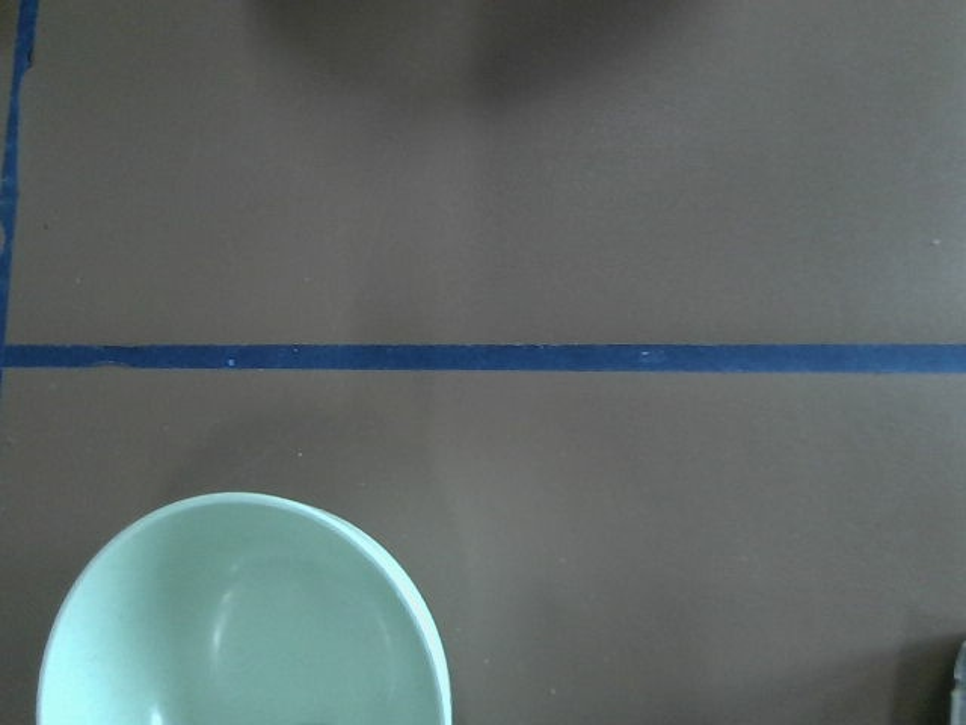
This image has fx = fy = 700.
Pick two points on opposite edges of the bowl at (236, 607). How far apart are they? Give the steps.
True size ≈ 12.5 cm
Edge pixels: (61, 608), (426, 608)
Apparent size = 426 - 61 = 365 px
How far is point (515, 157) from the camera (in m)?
0.274
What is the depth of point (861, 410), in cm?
24.3
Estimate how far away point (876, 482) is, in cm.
24.0
